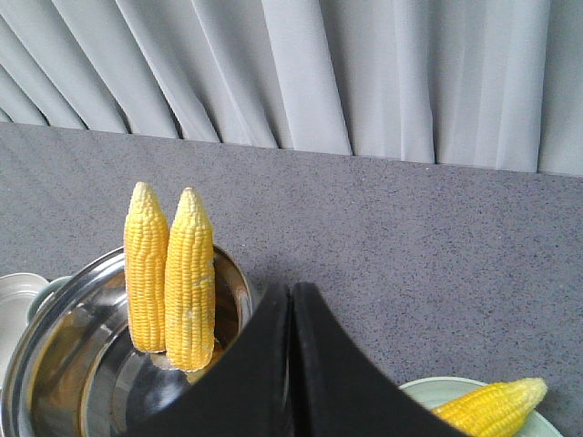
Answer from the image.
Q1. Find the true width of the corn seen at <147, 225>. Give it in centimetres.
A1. Around 3.9 cm.

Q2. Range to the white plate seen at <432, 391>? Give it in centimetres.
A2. Around 42.2 cm.

